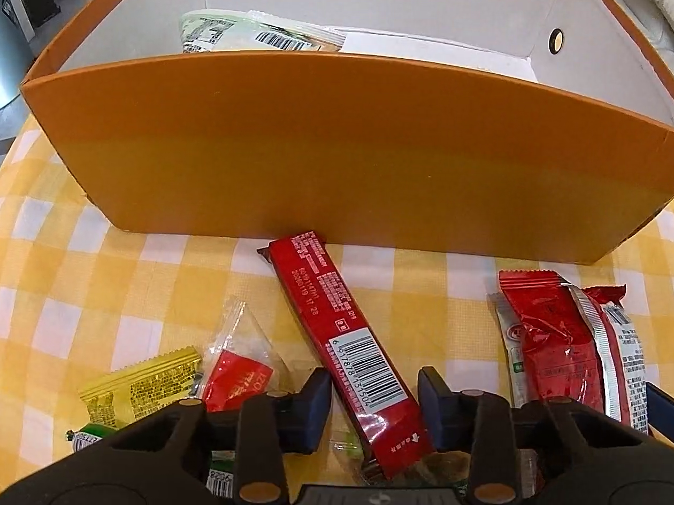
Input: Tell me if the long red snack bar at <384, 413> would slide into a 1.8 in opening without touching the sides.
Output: Yes.
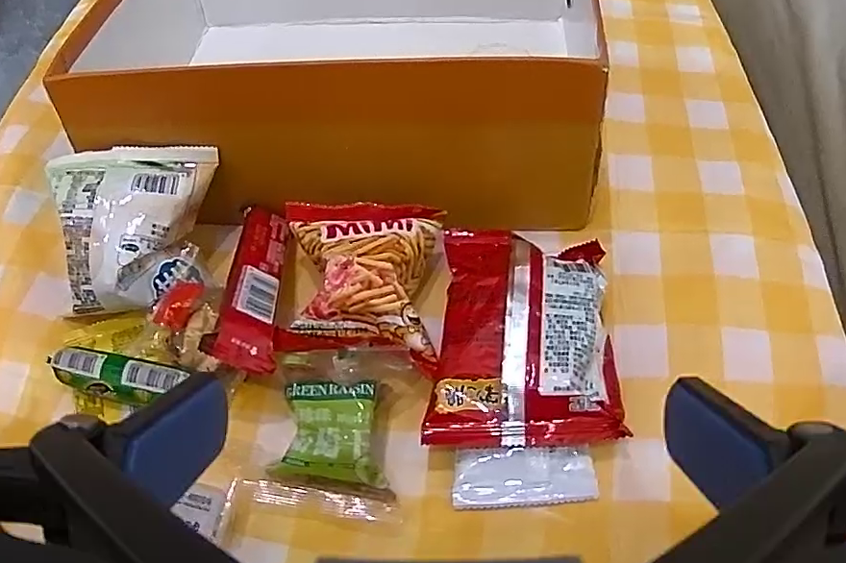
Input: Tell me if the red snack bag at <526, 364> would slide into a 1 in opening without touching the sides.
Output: No.
